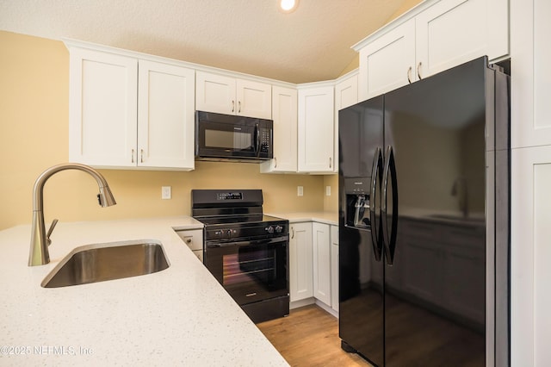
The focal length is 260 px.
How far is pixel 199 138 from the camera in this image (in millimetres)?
2258

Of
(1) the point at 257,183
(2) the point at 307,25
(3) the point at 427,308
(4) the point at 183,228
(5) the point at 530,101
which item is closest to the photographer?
(5) the point at 530,101

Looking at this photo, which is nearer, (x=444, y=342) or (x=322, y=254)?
(x=444, y=342)

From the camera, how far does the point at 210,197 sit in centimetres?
264

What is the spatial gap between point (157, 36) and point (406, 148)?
2.21m

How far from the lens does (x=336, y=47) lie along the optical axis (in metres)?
2.76

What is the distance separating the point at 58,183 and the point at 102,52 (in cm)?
114

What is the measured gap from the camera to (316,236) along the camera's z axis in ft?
8.39

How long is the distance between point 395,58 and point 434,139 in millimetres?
757

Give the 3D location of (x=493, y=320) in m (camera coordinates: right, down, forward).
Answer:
(0.95, 0.60, 1.14)

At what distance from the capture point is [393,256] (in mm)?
1500

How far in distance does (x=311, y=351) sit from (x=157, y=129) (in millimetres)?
2159

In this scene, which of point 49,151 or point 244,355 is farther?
point 49,151

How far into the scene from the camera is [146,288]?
0.81 meters

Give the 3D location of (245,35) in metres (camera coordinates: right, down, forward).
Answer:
(-0.28, -1.37, 2.42)

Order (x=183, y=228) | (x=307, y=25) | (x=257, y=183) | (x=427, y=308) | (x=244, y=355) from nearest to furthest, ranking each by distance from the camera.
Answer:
(x=244, y=355) → (x=427, y=308) → (x=183, y=228) → (x=307, y=25) → (x=257, y=183)

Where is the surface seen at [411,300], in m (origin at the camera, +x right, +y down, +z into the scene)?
(0.74, 0.64, 1.42)

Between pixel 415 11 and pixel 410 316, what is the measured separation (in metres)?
1.79

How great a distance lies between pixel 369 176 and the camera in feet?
5.41

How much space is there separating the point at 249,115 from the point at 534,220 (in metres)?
2.15

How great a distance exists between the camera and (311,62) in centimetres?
290

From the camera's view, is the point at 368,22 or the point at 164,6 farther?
the point at 368,22

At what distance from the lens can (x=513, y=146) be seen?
1.19 metres
